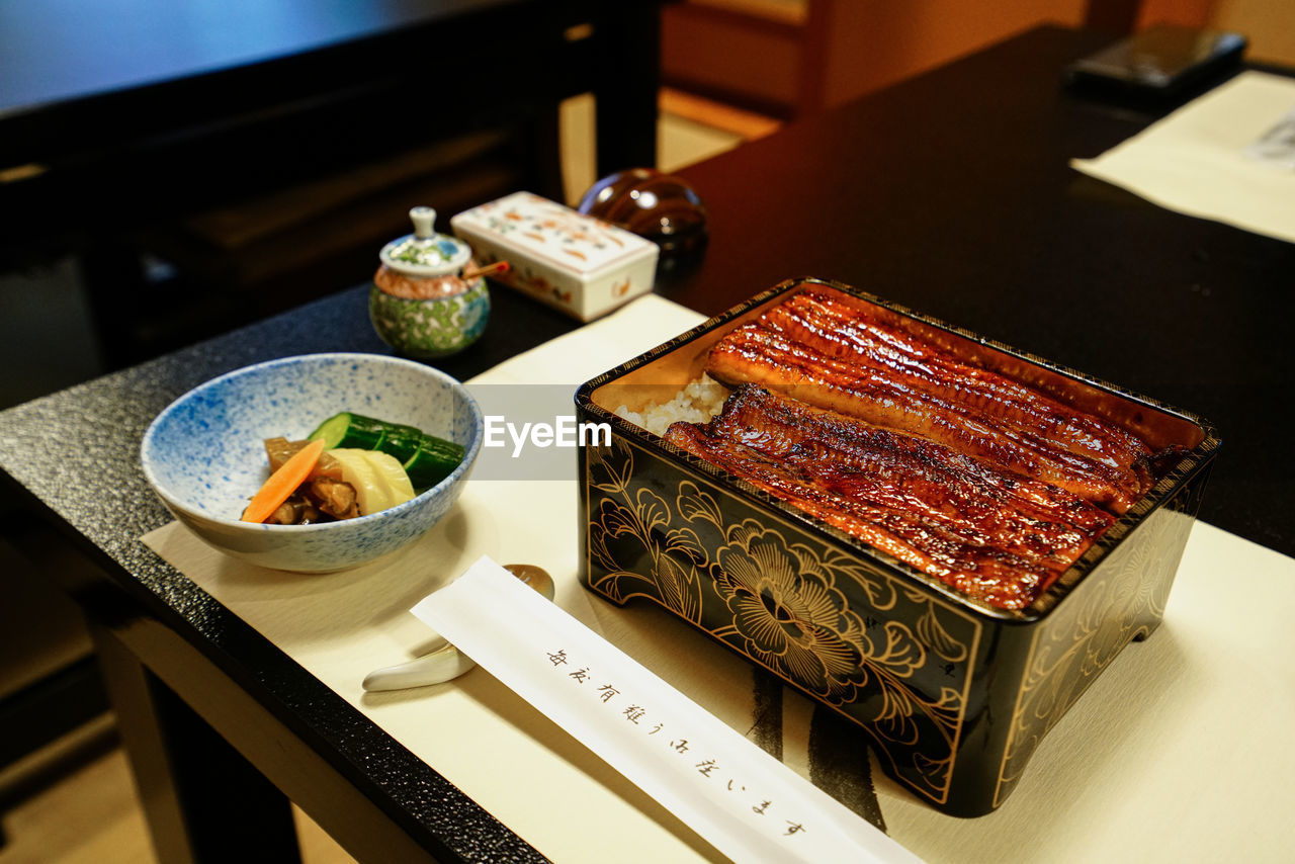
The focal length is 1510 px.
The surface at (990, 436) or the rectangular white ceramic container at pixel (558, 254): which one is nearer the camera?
I'd say the surface at (990, 436).
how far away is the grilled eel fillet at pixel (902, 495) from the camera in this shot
It's 47.5 centimetres away.
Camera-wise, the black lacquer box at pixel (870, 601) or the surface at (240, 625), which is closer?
I'd say the black lacquer box at pixel (870, 601).
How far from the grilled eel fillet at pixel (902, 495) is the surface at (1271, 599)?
It's about 15.4 centimetres.
